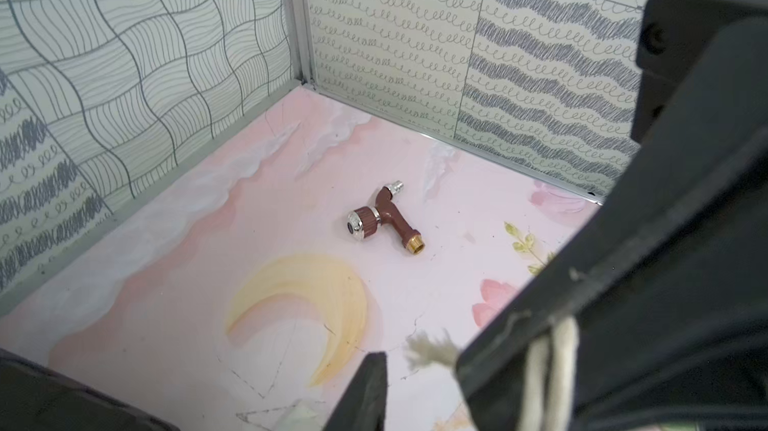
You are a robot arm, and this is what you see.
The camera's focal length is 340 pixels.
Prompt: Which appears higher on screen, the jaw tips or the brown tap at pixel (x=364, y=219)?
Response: the brown tap at pixel (x=364, y=219)

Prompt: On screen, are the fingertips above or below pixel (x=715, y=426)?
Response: above

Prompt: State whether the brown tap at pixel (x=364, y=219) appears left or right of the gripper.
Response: left

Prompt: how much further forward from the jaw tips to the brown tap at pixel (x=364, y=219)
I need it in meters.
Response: 0.313 m

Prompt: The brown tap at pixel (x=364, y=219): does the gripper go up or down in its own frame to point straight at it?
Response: down

